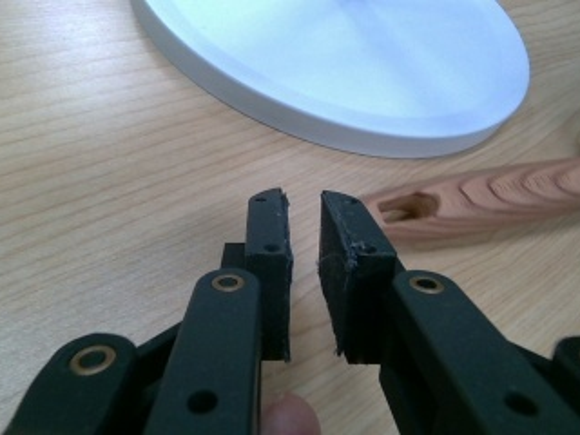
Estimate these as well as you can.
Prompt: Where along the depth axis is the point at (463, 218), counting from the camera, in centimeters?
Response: 13.5 centimeters

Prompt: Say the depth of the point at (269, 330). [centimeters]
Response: 7.9 centimeters

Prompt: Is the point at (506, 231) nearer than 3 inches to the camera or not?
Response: no

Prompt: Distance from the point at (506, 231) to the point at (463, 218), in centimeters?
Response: 3.3 centimeters

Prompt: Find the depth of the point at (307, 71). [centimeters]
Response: 15.7 centimeters

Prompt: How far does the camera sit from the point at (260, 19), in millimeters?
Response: 166 millimeters

